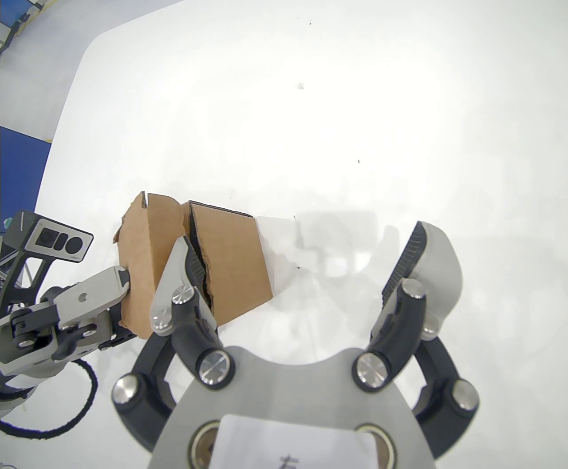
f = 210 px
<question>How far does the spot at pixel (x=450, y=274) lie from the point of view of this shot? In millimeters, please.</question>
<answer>78</answer>
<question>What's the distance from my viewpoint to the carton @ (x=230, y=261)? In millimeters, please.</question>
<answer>166</answer>
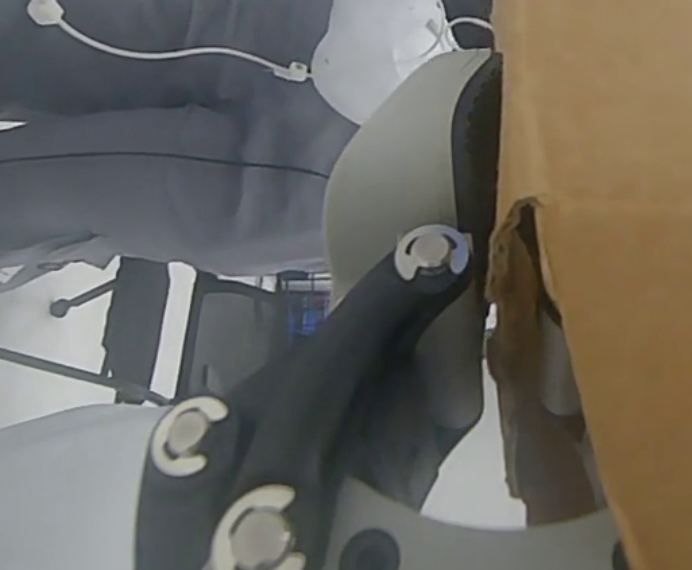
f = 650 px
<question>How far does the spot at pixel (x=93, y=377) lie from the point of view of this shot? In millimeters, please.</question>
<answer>1990</answer>
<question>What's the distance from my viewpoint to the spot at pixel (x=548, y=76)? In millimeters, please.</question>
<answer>78</answer>
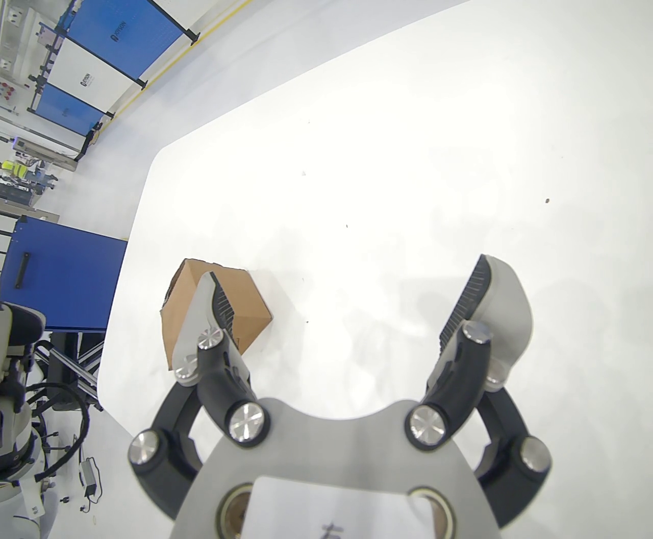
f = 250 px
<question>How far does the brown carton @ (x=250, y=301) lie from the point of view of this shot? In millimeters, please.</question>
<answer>281</answer>
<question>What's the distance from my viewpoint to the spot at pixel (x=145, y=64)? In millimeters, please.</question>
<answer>3042</answer>
